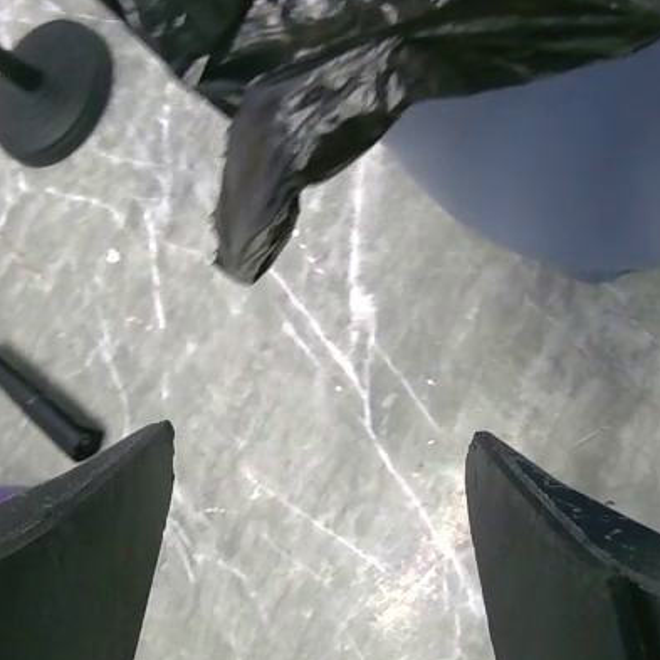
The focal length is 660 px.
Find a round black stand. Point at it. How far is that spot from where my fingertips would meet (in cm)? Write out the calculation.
Where the fingertips would meet: pixel (319, 441), depth: about 14.9 cm
Round black stand: pixel (42, 123), depth: about 46.3 cm
Forward = object depth - fingertip depth = 46.3 - 14.9 = 31.4 cm
Right of the fingertips: about -20.9 cm
Down from the fingertips: about -18.8 cm
Distance = sqrt(forward^2 + right^2 + down^2) = sqrt(31.4^2 + (-20.9)^2 + (-18.8)^2) = 42.1 cm
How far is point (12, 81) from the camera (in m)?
0.45
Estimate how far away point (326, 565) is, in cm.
33.5
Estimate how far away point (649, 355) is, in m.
0.29
